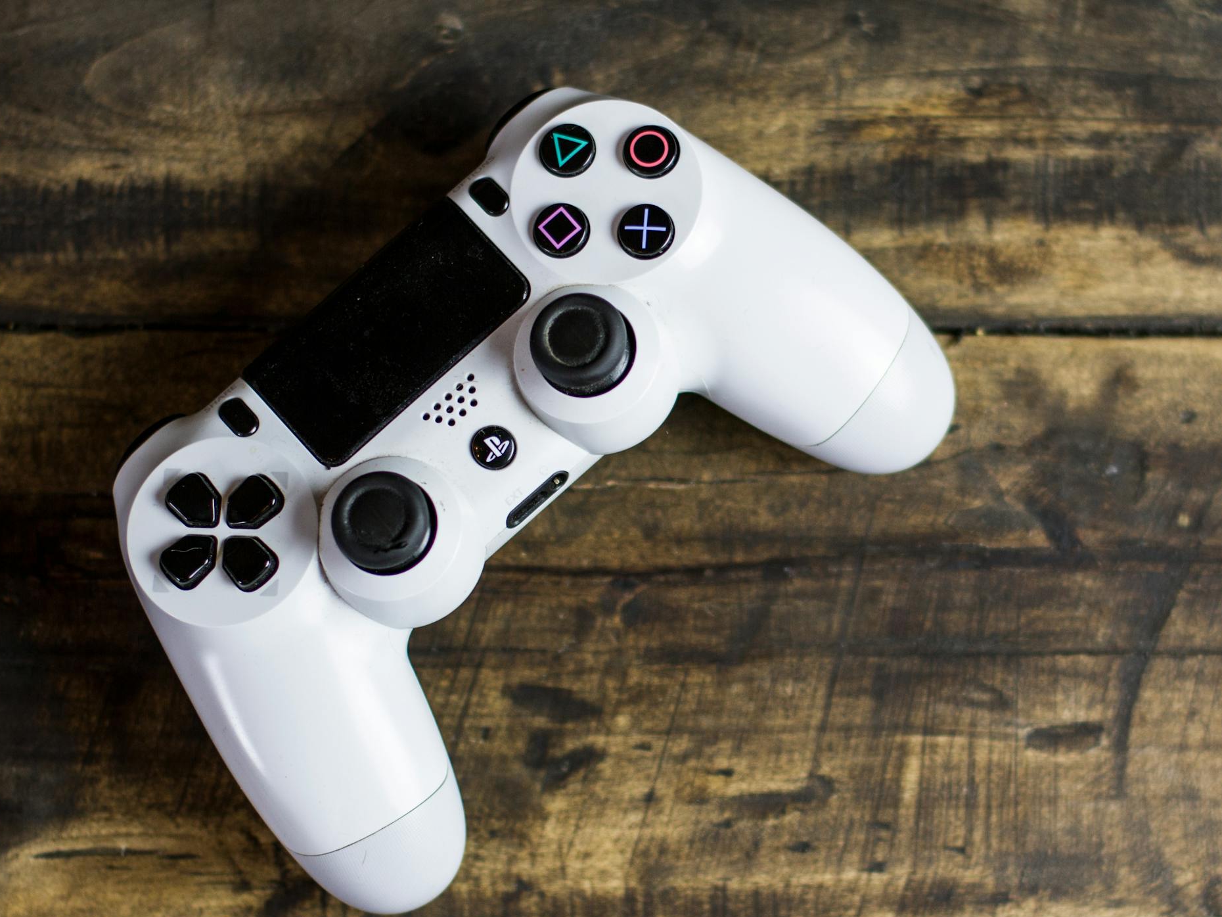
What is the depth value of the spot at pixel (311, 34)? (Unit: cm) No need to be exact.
Depth: 33 cm.
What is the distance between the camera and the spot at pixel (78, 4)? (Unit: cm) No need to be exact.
Estimated at 33 cm.
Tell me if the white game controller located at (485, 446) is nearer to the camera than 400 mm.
Yes.
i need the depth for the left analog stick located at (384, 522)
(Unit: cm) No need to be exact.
26 cm or so.
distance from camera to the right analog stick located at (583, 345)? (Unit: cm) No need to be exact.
About 27 cm.
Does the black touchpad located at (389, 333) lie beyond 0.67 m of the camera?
No.
